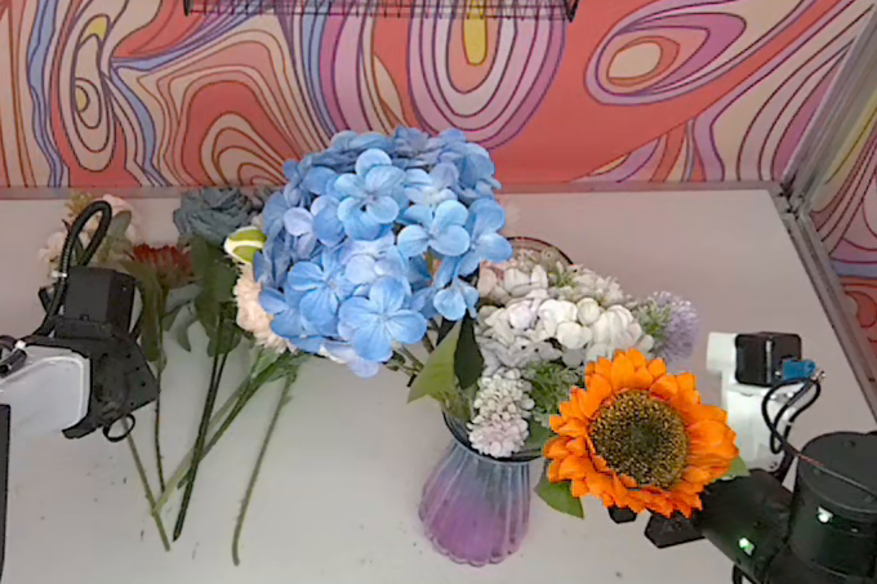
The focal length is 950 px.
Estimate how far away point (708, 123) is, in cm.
123.0
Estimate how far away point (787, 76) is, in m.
1.17
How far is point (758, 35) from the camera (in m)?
1.13
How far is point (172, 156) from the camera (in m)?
1.24
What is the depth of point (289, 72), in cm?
115.5
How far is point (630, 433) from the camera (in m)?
0.54
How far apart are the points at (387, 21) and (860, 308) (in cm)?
68.7
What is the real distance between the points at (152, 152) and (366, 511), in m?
0.56
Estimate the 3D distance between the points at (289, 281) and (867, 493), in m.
0.33
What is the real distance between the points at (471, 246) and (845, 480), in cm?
23.0
